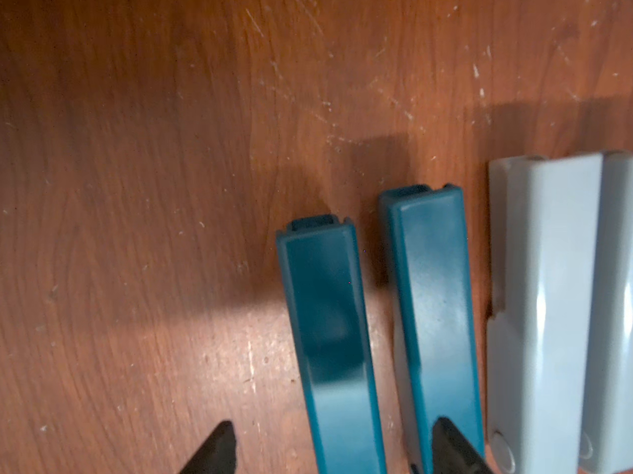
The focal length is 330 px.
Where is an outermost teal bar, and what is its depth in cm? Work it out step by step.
Position in the image: (326, 346)
Endpoints: (301, 379), (373, 370)
Apparent size = sqrt((373 - 301)**2 + (379 - 370)**2) = 73 px
Actual size ~ 2.6 cm
Distance from the camera = focal length * actual size / apparent size = 330 * 2.6 / 73 = 11.8 cm
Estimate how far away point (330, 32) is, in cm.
13.0
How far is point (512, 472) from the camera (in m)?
0.151
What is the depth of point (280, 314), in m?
0.149
